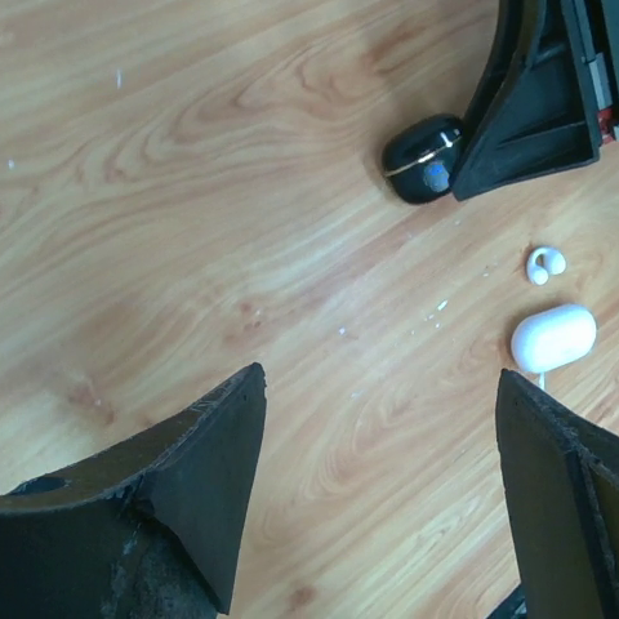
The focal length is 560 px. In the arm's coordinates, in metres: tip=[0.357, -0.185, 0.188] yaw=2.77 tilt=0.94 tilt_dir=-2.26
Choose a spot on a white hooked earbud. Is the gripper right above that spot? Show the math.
White hooked earbud: at (547, 265)
Spot straight below the gripper: (255, 338)
Error right in the image: about 0.198 m
Error up in the image: about 0.048 m
Image right, in the arm's axes = (cos(yaw), sin(yaw)) = (cos(2.77), sin(2.77)) = (-0.932, 0.363)
Image up, in the arm's axes = (-sin(yaw), cos(yaw)) = (-0.363, -0.932)
Move = error right * image right + error up * image up = 0.198 * (-0.932, 0.363) + 0.048 * (-0.363, -0.932) = (-0.202, 0.027) m
Target = tip + move = (0.357, -0.185) + (-0.202, 0.027) = (0.155, -0.158) m
Distance to move = sqrt((-0.202)^2 + 0.027^2) = 0.204 m
Lined up (within 0.02 m)? 0.204 >= 0.02, so no
